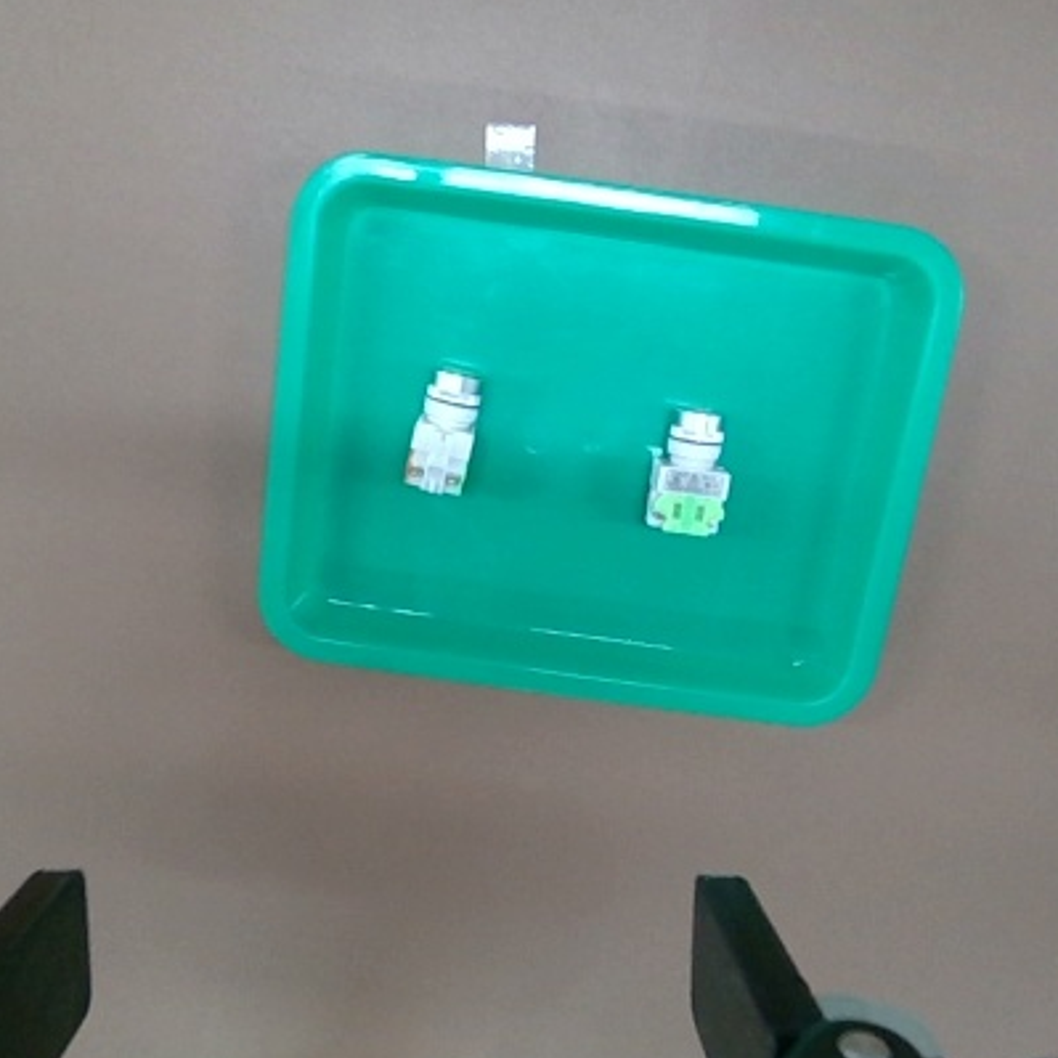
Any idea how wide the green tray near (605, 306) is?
33.3 centimeters.
